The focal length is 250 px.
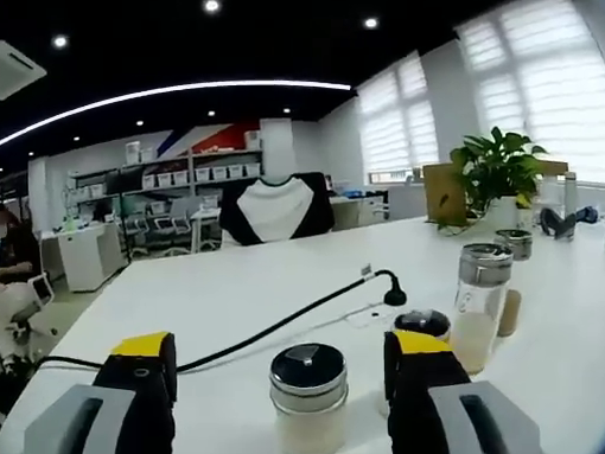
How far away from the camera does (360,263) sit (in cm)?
58.1

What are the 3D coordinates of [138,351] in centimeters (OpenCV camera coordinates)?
(-6.6, 5.2, 7.7)

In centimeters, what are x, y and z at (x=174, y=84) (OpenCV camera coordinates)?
(-179.9, -207.0, 284.2)

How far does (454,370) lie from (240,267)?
592 millimetres

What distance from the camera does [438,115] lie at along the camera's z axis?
2.420 metres

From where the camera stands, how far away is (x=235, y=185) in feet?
3.458

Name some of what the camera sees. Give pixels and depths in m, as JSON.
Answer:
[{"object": "short jar", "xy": [309, 400], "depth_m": 0.107}]

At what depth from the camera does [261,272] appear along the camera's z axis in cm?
57.4

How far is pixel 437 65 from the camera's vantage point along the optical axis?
7.175 feet

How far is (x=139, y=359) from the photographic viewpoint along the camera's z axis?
72 mm

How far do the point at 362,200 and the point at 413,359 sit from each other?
9.782 ft

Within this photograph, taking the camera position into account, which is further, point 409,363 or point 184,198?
point 184,198

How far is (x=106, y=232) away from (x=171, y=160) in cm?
212.5

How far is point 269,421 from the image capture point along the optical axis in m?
0.162

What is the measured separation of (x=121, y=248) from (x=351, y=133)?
449.7 cm

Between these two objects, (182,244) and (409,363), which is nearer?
(409,363)

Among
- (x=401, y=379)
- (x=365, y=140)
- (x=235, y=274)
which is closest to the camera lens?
(x=401, y=379)

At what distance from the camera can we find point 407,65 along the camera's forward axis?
2631mm
